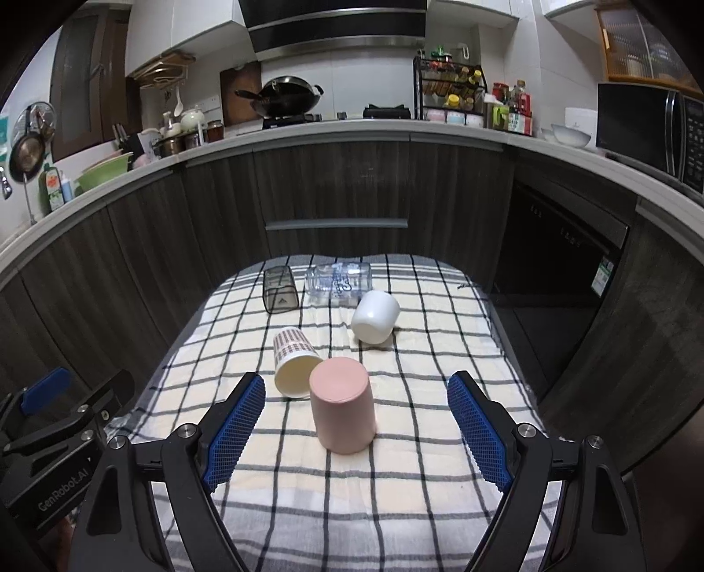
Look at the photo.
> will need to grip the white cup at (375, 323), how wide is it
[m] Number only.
0.065
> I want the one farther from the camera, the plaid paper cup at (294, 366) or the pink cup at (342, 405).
plaid paper cup
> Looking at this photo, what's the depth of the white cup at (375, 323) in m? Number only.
0.395
